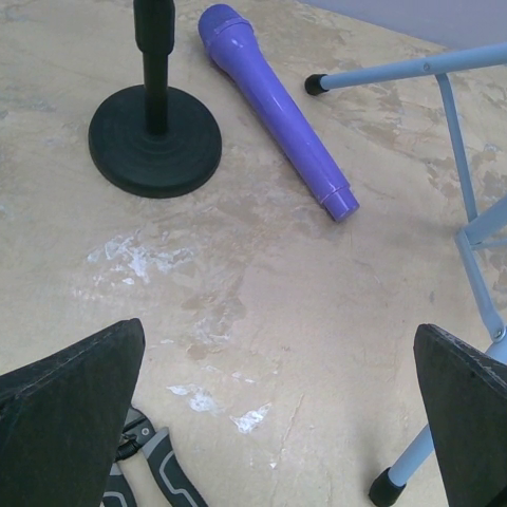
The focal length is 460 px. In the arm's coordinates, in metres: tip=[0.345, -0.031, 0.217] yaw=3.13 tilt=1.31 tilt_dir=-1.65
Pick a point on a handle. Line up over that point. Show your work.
Handle: at (171, 480)
Going straight down, the gripper lands at: (218, 411)
Error right in the picture ≈ -0.027 m
Error up in the picture ≈ -0.044 m
Picture right, in the arm's axes = (cos(yaw), sin(yaw)) = (cos(3.13), sin(3.13)) = (-1.000, 0.012)
Picture up, in the arm's axes = (-sin(yaw), cos(yaw)) = (-0.012, -1.000)
Move = error right × picture right + error up × picture up = -0.027 × (-1.000, 0.012) + (-0.044) × (-0.012, -1.000) = (0.028, 0.044) m
Goal = tip + move = (0.345, -0.031) + (0.028, 0.044) = (0.373, 0.013) m
Length of the move = √(0.028² + 0.044²) = 0.052 m
Lined up already (within 0.02 m)? 0.052 ≥ 0.02, so no
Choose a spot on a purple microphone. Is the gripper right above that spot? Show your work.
Purple microphone: at (224, 29)
Going straight down, the gripper lands at: (218, 411)
Error right in the picture ≈ -0.027 m
Error up in the picture ≈ 0.324 m
Picture right, in the arm's axes = (cos(yaw), sin(yaw)) = (cos(3.13), sin(3.13)) = (-1.000, 0.012)
Picture up, in the arm's axes = (-sin(yaw), cos(yaw)) = (-0.012, -1.000)
Move = error right × picture right + error up × picture up = -0.027 × (-1.000, 0.012) + 0.324 × (-0.012, -1.000) = (0.023, -0.324) m
Goal = tip + move = (0.345, -0.031) + (0.023, -0.324) = (0.368, -0.355) m
Length of the move = √(0.023² + (-0.324)²) = 0.325 m
Lined up (within 0.02 m)? 0.325 ≥ 0.02, so no
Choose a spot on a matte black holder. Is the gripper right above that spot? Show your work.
Matte black holder: at (155, 143)
Going straight down, the gripper lands at: (218, 411)
Error right in the picture ≈ -0.071 m
Error up in the picture ≈ 0.204 m
Picture right, in the arm's axes = (cos(yaw), sin(yaw)) = (cos(3.13), sin(3.13)) = (-1.000, 0.012)
Picture up, in the arm's axes = (-sin(yaw), cos(yaw)) = (-0.012, -1.000)
Move = error right × picture right + error up × picture up = -0.071 × (-1.000, 0.012) + 0.204 × (-0.012, -1.000) = (0.069, -0.205) m
Goal = tip + move = (0.345, -0.031) + (0.069, -0.205) = (0.414, -0.236) m
Length of the move = √(0.069² + (-0.205)²) = 0.216 m
Lined up (within 0.02 m)? 0.216 ≥ 0.02, so no
